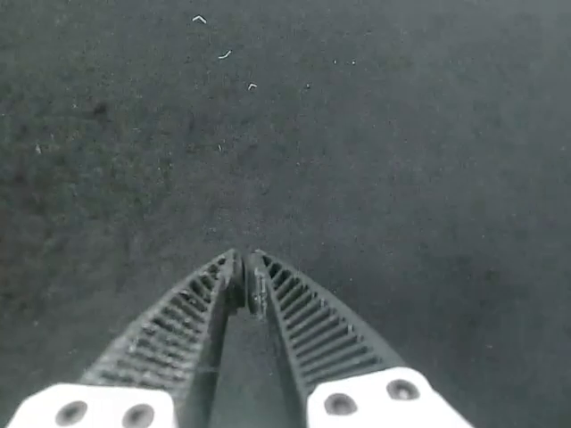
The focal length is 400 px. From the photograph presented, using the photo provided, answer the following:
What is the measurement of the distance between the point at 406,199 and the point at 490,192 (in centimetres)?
4.7

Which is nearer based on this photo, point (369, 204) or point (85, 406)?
point (85, 406)

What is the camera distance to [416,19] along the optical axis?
0.280 meters

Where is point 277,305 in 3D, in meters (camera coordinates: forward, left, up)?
(0.106, 0.001, -0.026)

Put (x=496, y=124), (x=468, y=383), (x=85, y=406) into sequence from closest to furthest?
(x=85, y=406), (x=468, y=383), (x=496, y=124)

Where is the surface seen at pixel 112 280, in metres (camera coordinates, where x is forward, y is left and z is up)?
(0.181, 0.075, -0.032)

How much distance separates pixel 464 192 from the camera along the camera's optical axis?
21.7cm

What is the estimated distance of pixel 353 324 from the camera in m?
0.096

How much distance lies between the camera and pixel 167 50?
0.822 ft

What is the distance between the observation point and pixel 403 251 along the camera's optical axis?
0.650 ft

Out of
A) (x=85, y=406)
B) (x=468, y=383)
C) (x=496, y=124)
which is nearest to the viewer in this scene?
(x=85, y=406)

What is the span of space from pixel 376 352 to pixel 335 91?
0.186 metres

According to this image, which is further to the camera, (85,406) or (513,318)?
(513,318)

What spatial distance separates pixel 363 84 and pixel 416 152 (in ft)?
0.183

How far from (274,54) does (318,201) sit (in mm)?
106

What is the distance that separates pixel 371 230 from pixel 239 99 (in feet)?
0.352

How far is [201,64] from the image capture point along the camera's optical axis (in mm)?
247

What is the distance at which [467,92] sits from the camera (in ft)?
0.825

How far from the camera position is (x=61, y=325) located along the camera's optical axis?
170 mm

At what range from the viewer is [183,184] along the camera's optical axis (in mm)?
207

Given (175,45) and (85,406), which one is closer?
(85,406)

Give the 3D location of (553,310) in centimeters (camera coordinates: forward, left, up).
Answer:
(18.8, -12.6, -4.8)

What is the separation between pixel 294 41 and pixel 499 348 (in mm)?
207
